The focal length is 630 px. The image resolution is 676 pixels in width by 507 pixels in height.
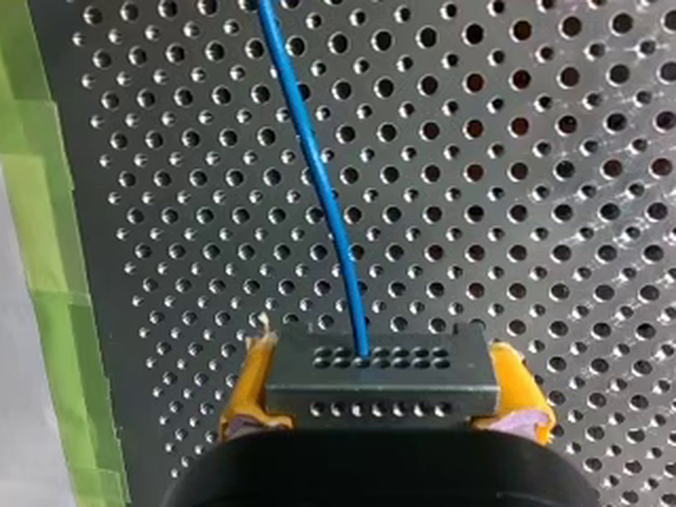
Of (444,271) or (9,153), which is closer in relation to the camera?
(444,271)

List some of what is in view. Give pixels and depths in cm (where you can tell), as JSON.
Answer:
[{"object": "thin blue cable", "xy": [328, 199]}, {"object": "perforated metal table", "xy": [609, 212], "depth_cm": 29.2}, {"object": "dark grey rectangular connector", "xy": [387, 370]}]

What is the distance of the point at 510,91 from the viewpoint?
0.280 m

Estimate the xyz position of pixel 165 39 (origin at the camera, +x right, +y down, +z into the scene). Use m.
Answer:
(-0.081, -0.102, 0.311)

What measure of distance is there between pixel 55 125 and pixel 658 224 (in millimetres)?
303

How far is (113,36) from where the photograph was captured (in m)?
0.318

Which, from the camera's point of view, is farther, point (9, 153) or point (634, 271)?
point (9, 153)

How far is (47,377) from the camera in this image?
0.410m

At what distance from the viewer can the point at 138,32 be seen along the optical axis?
0.314 m

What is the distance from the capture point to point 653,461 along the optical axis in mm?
326

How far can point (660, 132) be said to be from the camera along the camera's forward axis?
270 mm

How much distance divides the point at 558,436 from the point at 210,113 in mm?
248

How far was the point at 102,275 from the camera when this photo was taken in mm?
370

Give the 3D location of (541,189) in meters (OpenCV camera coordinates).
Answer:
(0.096, -0.030, 0.295)

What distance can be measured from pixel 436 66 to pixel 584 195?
0.294 ft

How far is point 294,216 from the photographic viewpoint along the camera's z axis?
0.327 m

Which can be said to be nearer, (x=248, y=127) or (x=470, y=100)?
(x=470, y=100)

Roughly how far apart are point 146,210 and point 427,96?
161 mm
